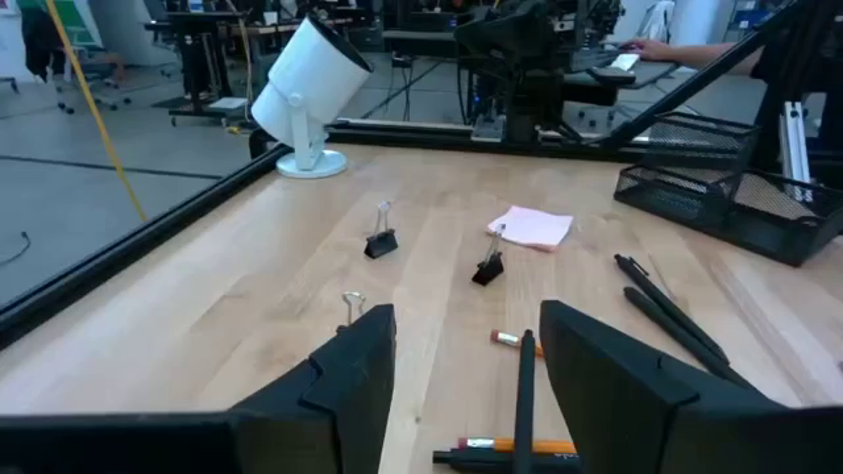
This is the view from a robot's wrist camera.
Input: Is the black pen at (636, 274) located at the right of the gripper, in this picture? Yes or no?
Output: yes
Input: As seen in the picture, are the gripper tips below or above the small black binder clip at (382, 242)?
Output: below
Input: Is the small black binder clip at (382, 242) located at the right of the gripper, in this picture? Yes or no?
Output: no
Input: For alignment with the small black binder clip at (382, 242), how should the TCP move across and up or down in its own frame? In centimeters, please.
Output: 5.3 cm left, 9.0 cm down
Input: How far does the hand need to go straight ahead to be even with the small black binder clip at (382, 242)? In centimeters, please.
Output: 30.0 cm
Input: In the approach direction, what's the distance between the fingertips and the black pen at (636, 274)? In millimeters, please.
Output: 254 mm
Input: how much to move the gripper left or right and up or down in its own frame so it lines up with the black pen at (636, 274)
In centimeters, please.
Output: 18.0 cm right, 10.3 cm down
